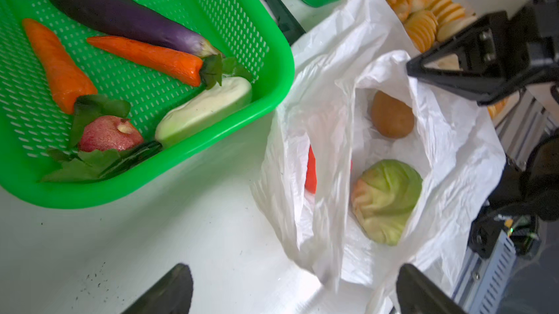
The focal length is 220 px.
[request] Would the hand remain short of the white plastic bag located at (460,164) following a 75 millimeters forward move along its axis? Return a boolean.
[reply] true
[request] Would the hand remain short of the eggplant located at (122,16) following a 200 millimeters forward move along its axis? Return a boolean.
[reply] true
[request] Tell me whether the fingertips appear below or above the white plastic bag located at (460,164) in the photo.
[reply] In the photo, the fingertips are below the white plastic bag located at (460,164).
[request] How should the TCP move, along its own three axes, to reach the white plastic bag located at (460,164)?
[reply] You'd move 7.4 inches right, 1.5 inches down and 6.0 inches forward.
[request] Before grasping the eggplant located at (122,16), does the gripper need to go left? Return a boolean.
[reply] true
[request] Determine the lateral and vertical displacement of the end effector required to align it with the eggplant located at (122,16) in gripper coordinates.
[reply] The in-plane displacement from the gripper axis to the eggplant located at (122,16) amounts to 8.2 inches left and 4.1 inches up.
